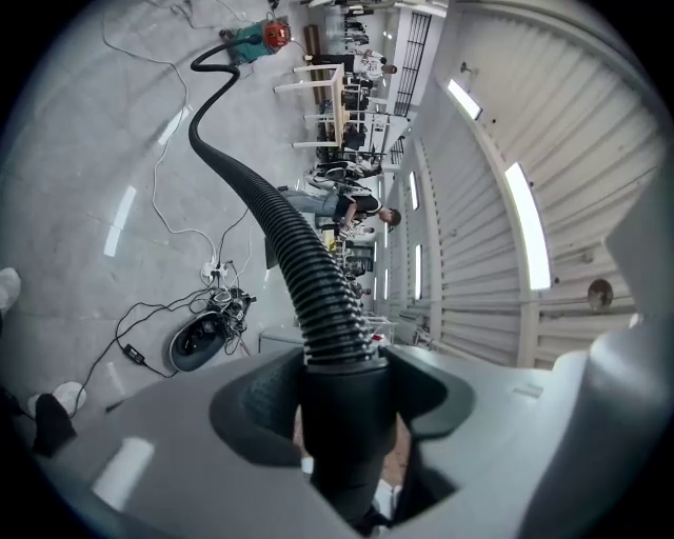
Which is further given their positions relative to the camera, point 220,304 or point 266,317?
point 266,317

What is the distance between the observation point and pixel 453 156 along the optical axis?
2.292 meters

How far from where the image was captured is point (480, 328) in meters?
1.736

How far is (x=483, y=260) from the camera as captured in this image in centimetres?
180.5

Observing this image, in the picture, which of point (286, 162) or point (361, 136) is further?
point (361, 136)

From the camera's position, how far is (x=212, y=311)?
83.2cm

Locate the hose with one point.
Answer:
(305, 263)

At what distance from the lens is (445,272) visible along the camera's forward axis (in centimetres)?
279.5

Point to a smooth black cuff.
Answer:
[342,421]

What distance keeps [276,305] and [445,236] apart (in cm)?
328.8

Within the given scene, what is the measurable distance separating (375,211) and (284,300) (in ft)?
6.029

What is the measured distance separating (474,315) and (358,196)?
2.351m

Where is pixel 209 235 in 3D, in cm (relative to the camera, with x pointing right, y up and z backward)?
(-88.9, 23.2, -89.1)

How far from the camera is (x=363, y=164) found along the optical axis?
316.5 cm

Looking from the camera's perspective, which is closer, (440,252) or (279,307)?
(279,307)

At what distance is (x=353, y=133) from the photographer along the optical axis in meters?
3.053

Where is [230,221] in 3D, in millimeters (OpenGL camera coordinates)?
(-871, 380, -1089)

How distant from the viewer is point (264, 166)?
144.6 centimetres

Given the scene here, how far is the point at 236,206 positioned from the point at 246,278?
0.653m
